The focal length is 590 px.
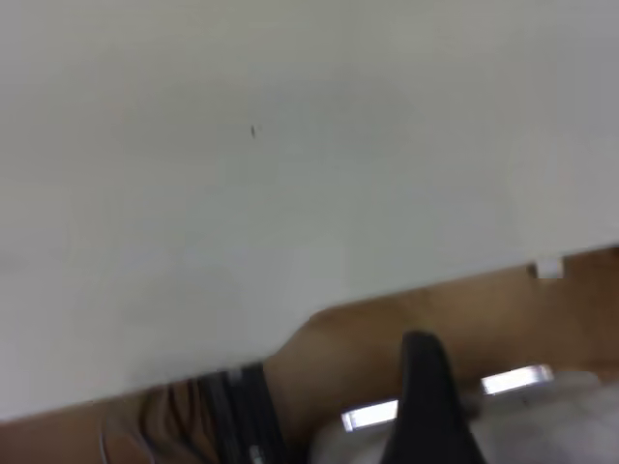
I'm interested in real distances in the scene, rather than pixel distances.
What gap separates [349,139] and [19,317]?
25.6cm

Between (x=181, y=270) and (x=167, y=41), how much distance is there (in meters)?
0.165

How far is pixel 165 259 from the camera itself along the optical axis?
408 mm

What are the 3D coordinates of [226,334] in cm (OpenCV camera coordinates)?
(-6.1, 6.6, 40.7)

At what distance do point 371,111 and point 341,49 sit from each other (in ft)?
0.169

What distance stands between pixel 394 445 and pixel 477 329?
0.370 metres

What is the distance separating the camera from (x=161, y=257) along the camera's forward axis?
408 mm

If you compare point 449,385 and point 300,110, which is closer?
point 449,385

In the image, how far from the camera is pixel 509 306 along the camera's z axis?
44.1 centimetres

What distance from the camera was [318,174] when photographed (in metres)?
0.430

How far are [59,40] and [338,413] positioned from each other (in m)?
0.324

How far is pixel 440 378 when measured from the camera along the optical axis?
0.106 metres

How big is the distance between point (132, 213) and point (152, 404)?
0.427ft

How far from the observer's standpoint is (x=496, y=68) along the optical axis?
458mm

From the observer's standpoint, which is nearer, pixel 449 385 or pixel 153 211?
pixel 449 385

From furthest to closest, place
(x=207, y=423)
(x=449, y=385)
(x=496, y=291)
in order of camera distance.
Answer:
(x=496, y=291) > (x=207, y=423) > (x=449, y=385)

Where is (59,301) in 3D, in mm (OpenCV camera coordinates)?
(-170, 41, 396)

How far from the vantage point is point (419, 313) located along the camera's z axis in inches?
17.10

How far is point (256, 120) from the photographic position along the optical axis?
42.8 cm

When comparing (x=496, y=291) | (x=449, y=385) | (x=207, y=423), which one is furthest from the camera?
(x=496, y=291)

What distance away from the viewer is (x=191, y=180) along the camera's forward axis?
0.417 metres

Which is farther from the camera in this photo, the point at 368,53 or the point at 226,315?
the point at 368,53

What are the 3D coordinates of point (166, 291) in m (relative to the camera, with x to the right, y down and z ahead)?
(-0.102, 0.036, 0.406)
